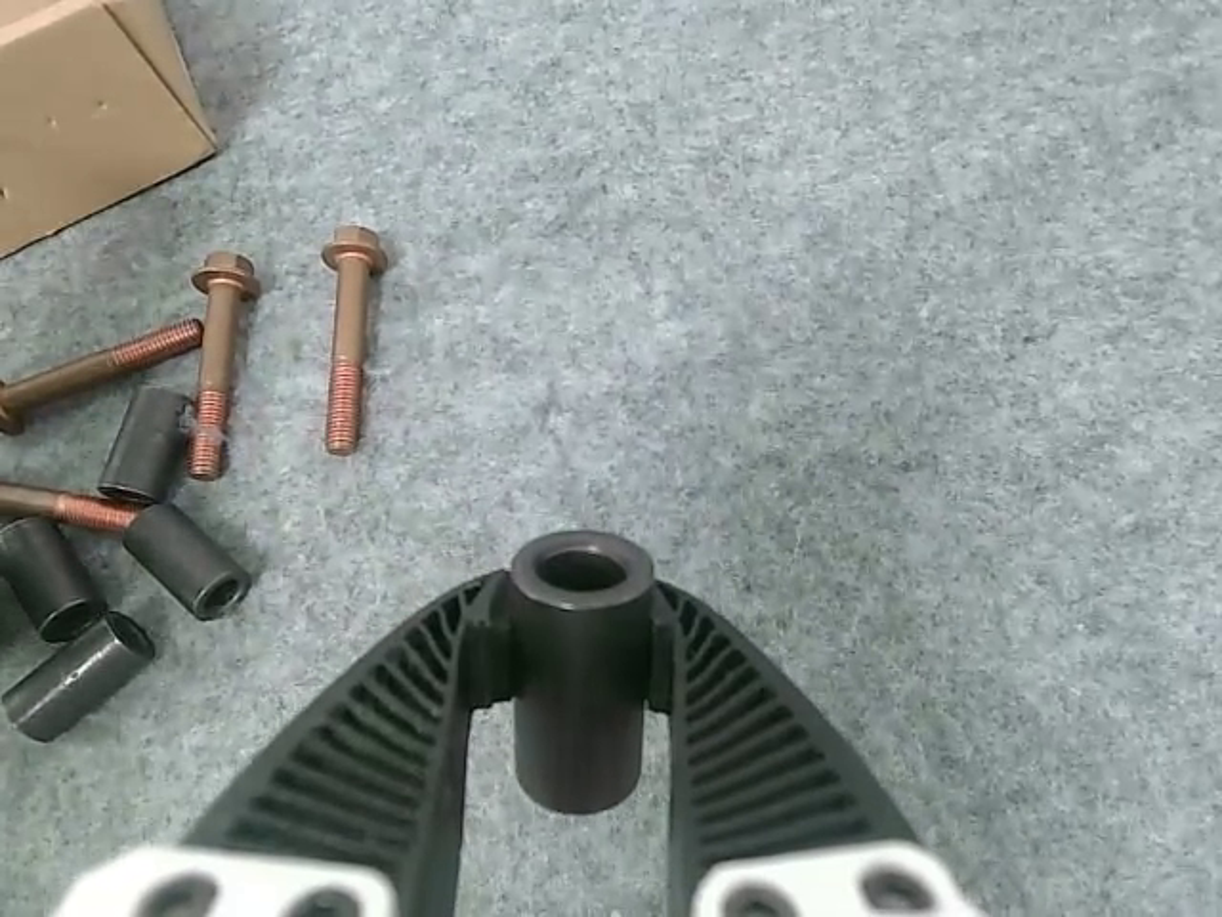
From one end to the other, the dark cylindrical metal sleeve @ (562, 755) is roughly 4.3 cm.
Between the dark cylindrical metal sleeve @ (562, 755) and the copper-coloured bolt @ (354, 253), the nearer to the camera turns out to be the dark cylindrical metal sleeve.
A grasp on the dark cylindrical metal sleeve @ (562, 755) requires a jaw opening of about 1.9 cm.
